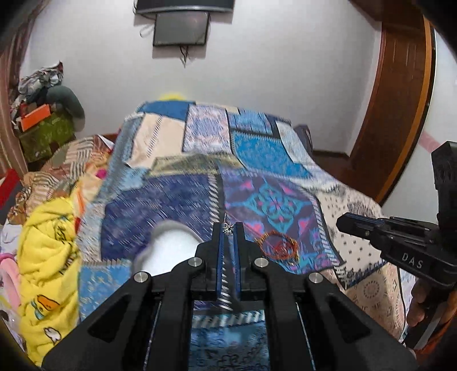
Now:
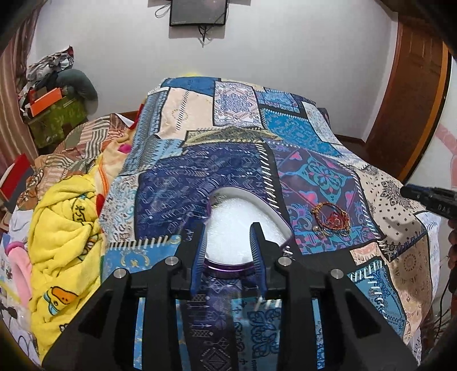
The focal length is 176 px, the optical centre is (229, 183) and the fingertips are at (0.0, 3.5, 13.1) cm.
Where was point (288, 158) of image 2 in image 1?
[239, 189]
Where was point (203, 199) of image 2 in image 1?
[151, 230]
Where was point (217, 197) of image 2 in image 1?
[160, 229]
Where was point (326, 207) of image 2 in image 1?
[273, 236]
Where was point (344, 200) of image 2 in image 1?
[296, 228]
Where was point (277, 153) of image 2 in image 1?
[228, 184]
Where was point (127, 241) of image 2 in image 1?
[95, 261]
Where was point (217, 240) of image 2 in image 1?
[154, 265]
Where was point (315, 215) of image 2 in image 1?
[259, 245]
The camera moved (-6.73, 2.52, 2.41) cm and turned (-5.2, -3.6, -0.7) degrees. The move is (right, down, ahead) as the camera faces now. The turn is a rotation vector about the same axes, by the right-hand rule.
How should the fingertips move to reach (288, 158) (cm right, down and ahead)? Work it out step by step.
Match in image 1: (239, 189)
Lens distortion: too large to triangulate
Depth: about 29.6 cm
Right of the camera: about 10.6 cm
Down from the camera: about -4.5 cm
Offset = (right, down, depth) - fingertips = (10.6, -4.5, 29.6) - (0.0, 3.5, 13.1) = (10.6, -8.0, 16.5) cm
If I closed now, would that point be between the fingertips? no
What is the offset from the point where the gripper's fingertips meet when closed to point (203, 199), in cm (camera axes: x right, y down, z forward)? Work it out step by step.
Match in image 1: (151, 230)
Lens distortion: too large to triangulate
Depth: about 22.2 cm
Right of the camera = (x - centre x) * depth / focal length = (203 - 229) * 22.2 / 176 = -3.3 cm
Down from the camera = (y - centre y) * depth / focal length = (199 - 183) * 22.2 / 176 = 2.0 cm
Offset = (right, down, depth) - fingertips = (-3.3, 2.0, 22.2) - (0.0, 3.5, 13.1) = (-3.3, -1.5, 9.1) cm
If I closed now, would that point be between the fingertips? no
